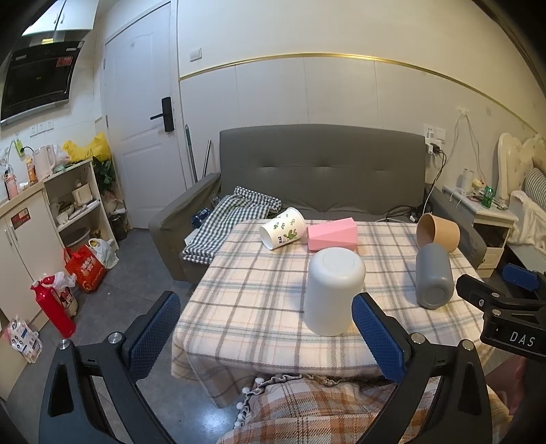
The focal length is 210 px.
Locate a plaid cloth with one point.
x=249, y=307
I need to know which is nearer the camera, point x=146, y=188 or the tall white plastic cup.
The tall white plastic cup.
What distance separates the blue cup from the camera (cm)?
Not visible.
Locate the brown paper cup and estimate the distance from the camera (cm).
x=439, y=232, 32.6 cm
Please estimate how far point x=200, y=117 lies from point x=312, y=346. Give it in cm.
Around 135.1 cm.
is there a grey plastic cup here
Yes.
